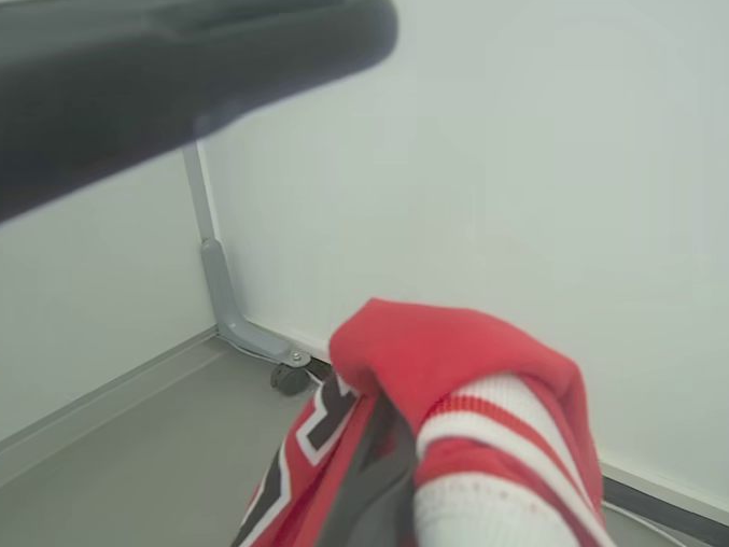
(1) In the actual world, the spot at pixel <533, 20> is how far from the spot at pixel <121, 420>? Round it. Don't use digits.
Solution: Eighty-five centimetres.
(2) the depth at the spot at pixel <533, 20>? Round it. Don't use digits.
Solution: Fifty-five centimetres.
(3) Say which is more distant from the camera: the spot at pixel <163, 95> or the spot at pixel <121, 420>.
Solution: The spot at pixel <121, 420>.
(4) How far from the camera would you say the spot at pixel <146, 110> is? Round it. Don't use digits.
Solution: Seven centimetres.
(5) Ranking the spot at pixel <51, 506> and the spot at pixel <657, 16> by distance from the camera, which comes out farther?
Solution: The spot at pixel <51, 506>.
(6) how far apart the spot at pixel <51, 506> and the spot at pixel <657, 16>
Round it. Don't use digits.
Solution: Ninety-four centimetres.
